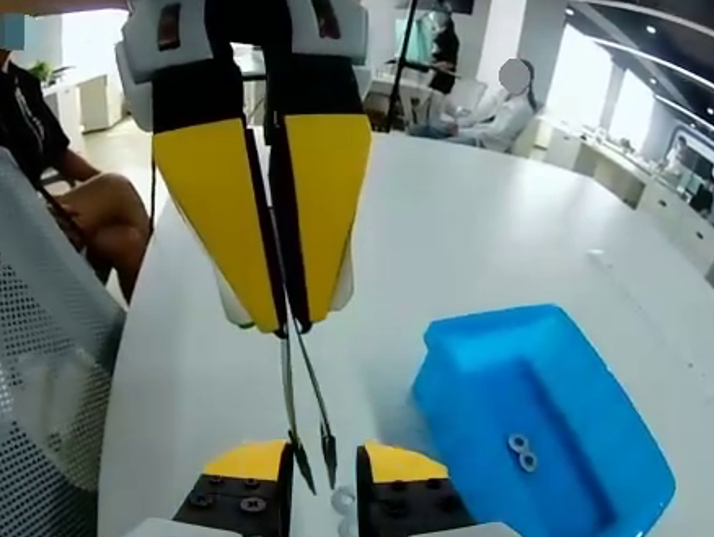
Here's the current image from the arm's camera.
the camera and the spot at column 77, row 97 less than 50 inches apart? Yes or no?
No
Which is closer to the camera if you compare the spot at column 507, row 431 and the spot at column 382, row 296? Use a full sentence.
Between the spot at column 382, row 296 and the spot at column 507, row 431, the nearer to the camera turns out to be the spot at column 507, row 431.
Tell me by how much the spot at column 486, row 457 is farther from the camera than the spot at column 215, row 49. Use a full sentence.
The distance from the camera to the spot at column 486, row 457 exceeds that to the spot at column 215, row 49 by 2.5 inches.
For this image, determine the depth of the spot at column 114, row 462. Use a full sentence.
Looking through the camera, the spot at column 114, row 462 is about 5.0 inches away.
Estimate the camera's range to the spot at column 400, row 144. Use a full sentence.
Measured from the camera, the spot at column 400, row 144 is 26.5 inches away.
